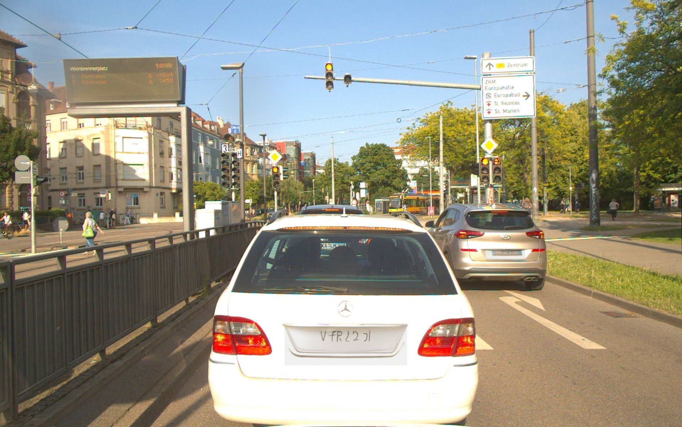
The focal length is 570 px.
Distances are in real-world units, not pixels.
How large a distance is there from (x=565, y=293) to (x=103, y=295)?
27.6 ft

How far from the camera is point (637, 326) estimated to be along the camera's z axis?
25.5 feet

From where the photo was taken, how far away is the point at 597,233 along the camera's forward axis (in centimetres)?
2531

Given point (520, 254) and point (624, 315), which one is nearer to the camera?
point (624, 315)

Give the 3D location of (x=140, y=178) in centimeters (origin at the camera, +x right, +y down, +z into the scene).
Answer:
(-2665, -395, 7414)

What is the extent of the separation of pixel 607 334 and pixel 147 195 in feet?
244

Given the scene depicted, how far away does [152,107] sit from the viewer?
8.47 meters

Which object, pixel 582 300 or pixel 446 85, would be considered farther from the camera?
pixel 446 85

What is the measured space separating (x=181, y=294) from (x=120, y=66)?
3.35 m

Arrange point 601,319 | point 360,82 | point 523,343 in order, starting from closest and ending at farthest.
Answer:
point 523,343, point 601,319, point 360,82

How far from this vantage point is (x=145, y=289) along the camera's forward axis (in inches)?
242

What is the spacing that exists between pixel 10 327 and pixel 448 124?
67.5 meters

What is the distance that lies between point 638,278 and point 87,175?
247ft

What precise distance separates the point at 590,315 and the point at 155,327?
6228mm

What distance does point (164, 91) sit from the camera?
27.6ft

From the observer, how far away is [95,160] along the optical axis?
74229 mm

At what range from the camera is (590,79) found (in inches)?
1178

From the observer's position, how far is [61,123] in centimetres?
7757

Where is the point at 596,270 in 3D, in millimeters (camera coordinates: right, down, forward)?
(5364, 1243, 12302)

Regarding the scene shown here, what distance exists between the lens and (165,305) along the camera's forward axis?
671 centimetres

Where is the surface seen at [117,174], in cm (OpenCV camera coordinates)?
(-2939, -432, 7345)

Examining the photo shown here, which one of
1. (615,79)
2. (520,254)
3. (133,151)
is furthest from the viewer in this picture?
(133,151)

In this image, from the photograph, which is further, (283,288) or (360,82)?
(360,82)
